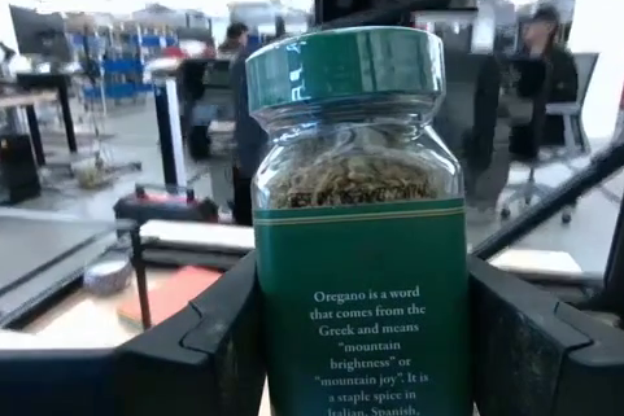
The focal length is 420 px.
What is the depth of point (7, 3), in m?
3.586
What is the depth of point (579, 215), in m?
3.051
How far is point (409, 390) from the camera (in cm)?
8.1
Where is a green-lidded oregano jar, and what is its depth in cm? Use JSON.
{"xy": [353, 219], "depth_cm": 7.9}
